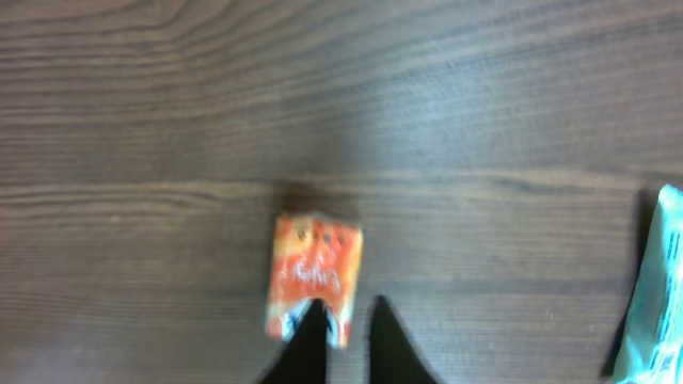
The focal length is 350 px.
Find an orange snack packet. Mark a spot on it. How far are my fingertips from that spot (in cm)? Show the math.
Where the fingertips would meet: at (339, 315), depth ~ 9.5 cm
Orange snack packet: at (318, 243), depth ~ 19.9 cm
Ahead = object depth - fingertip depth = 19.9 - 9.5 = 10.4 cm
Right of the fingertips ~ -1.3 cm
Down from the fingertips ~ -0.4 cm
Total distance = sqrt(ahead**2 + right**2 + down**2) = sqrt(10.4**2 + (-1.3)**2 + (-0.4)**2) = 10.5 cm
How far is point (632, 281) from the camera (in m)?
0.218
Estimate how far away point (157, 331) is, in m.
0.240
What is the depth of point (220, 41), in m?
0.212
